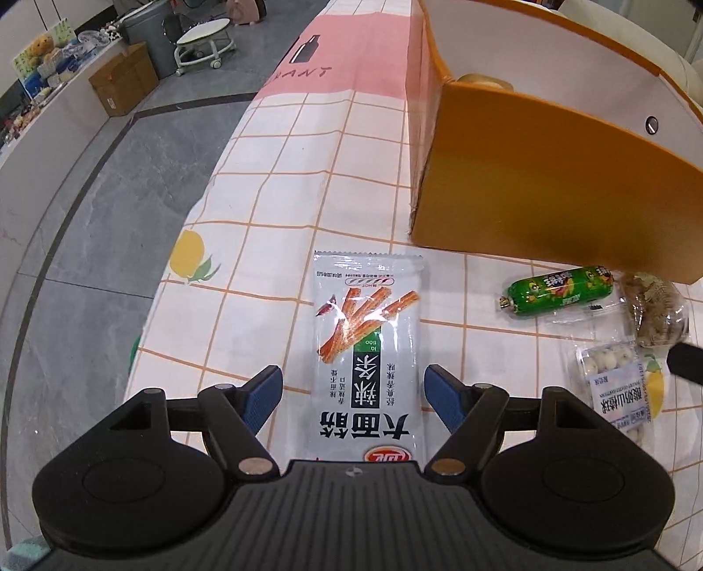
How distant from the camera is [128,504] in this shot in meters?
0.040

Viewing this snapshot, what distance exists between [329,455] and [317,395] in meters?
0.031

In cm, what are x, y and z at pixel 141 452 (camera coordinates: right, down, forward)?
(-4.7, 3.5, 5.6)

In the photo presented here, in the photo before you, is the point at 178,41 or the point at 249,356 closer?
the point at 249,356

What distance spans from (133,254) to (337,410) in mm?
799

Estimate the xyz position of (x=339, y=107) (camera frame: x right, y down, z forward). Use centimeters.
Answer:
(-1.2, -16.9, 26.3)

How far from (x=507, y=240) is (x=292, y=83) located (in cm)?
27.0

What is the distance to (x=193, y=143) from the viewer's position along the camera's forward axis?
85.7 cm

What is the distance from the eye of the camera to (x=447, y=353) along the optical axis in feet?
0.572

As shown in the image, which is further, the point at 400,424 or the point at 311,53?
the point at 311,53

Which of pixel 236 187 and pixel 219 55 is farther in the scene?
pixel 219 55

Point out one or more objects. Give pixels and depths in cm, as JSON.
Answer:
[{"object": "white stool", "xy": [204, 46], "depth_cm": 107.3}, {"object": "cardboard box", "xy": [125, 84], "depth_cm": 91.6}]

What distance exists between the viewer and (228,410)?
8.3 cm

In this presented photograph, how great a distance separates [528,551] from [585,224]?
6.97 inches

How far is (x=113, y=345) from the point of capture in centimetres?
60.5

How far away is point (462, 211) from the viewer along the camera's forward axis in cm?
16.4

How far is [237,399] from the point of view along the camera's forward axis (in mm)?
99

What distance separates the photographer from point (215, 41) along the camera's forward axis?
41.77 inches
